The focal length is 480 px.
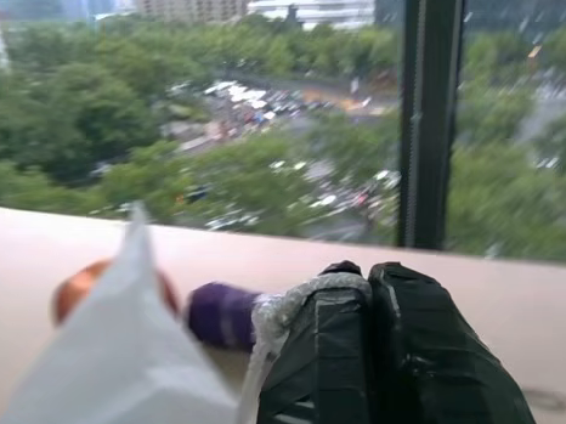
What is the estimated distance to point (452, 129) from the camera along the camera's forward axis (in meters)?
0.757

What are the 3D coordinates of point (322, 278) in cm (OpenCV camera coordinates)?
(0.8, 1.3, 9.1)

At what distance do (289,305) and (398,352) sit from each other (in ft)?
0.094

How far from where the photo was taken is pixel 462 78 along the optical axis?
79.7 cm

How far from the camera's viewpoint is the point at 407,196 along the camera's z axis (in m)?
0.803

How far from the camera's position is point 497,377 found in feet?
0.200

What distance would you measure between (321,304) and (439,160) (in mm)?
733

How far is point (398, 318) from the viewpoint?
7.2cm

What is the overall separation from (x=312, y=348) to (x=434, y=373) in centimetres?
1.8

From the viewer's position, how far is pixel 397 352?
66 millimetres

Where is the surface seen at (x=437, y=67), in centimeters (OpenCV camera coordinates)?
(23.1, -21.5, 70.7)

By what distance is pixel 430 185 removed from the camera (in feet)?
2.571

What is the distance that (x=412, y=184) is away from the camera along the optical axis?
31.02 inches

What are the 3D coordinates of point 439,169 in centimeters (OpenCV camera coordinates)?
(25.5, -7.0, 77.1)

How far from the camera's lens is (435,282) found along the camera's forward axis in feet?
0.274
